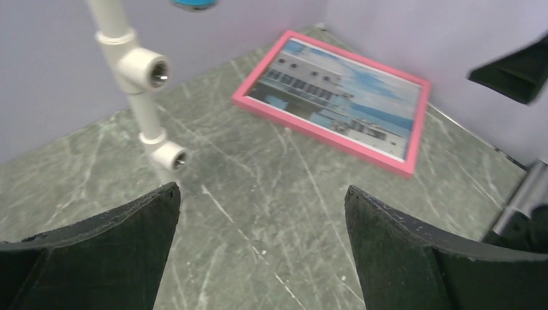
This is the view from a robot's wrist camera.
Where does the white pipe stand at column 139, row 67 sit, left or right, with respect to the gripper?
1: left 2: right
1: left
From the tips of the fingers, how far forward along the approach axis is the white pipe stand?
1: 8.3 cm 2: 15.0 cm 3: 27.0 cm
2: 15.0 cm
